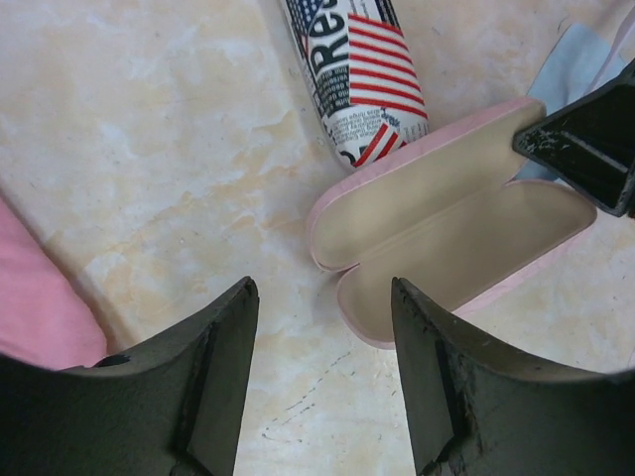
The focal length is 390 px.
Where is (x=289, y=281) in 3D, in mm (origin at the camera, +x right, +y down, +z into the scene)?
(-20, 25, 229)

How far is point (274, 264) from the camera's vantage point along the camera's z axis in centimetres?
22.9

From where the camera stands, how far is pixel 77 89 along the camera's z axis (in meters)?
0.217

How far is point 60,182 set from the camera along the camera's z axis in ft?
0.691

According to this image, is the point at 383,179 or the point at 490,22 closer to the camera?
the point at 383,179

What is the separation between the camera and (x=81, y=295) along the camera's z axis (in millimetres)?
208

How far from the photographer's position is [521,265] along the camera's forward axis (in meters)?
0.196

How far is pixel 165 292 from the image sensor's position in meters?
0.216

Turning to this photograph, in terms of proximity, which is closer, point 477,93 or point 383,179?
point 383,179

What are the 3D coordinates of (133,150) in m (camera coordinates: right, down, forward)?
(-0.108, -0.050, 0.219)

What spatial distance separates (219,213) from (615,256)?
0.275m

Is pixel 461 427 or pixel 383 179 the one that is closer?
pixel 461 427

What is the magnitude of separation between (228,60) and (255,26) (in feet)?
0.095

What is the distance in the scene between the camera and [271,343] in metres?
0.224

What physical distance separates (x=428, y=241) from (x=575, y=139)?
0.094 m

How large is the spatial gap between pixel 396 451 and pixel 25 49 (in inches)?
12.40

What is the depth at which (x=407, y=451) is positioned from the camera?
23.3cm

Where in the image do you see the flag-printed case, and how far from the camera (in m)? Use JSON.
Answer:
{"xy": [353, 80], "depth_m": 0.209}
